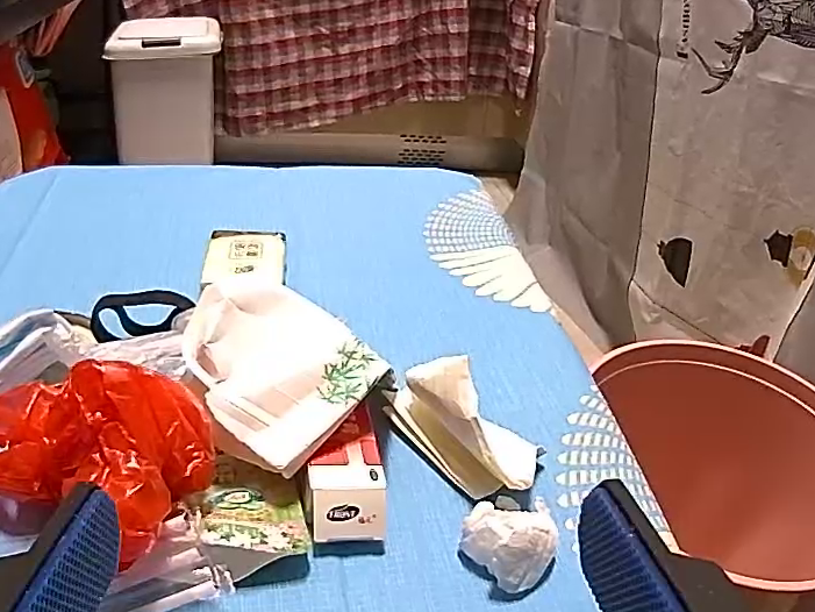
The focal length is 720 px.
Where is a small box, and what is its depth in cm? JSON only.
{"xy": [348, 484], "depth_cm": 30.9}
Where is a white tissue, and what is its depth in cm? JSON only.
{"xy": [509, 541], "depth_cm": 28.1}
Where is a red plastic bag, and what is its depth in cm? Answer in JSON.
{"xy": [128, 432], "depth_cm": 26.1}
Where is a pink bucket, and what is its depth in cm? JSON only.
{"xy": [767, 484], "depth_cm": 51.4}
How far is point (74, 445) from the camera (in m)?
0.264
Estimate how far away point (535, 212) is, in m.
1.277
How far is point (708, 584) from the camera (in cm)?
8.1
